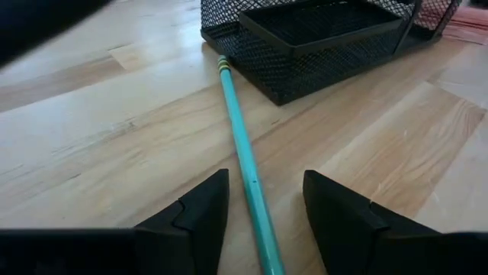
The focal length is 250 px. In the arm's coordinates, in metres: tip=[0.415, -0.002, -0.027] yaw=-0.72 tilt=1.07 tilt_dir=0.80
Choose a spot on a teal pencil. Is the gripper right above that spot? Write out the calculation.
Teal pencil: at (271, 263)
Spot straight below the gripper: (267, 187)
Gap right in the picture ≈ -0.001 m
Gap up in the picture ≈ -0.033 m
Picture right, in the arm's axes = (cos(yaw), sin(yaw)) = (cos(-0.72), sin(-0.72)) = (0.752, -0.659)
Picture up, in the arm's axes = (-sin(yaw), cos(yaw)) = (0.659, 0.752)
Move = gap right · picture right + gap up · picture up = -0.001 · (0.752, -0.659) + (-0.033) · (0.659, 0.752) = (-0.022, -0.024) m
New position = tip + move = (0.415, -0.002) + (-0.022, -0.024) = (0.393, -0.026) m
Length of the move = √((-0.022)² + (-0.024)²) = 0.033 m
Lined up (within 0.02 m)? 0.033 ≥ 0.02, so no
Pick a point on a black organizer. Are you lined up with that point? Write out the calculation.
Black organizer: at (268, 45)
Spot straight below the gripper: (267, 187)
Gap right in the picture ≈ 0.002 m
Gap up in the picture ≈ 0.080 m
Picture right, in the arm's axes = (cos(yaw), sin(yaw)) = (cos(-0.72), sin(-0.72)) = (0.752, -0.659)
Picture up, in the arm's axes = (-sin(yaw), cos(yaw)) = (0.659, 0.752)
Move = gap right · picture right + gap up · picture up = 0.002 · (0.752, -0.659) + 0.080 · (0.659, 0.752) = (0.054, 0.059) m
New position = tip + move = (0.415, -0.002) + (0.054, 0.059) = (0.469, 0.057) m
Length of the move = √(0.054² + 0.059²) = 0.080 m
Lined up (within 0.02 m)? 0.080 ≥ 0.02, so no
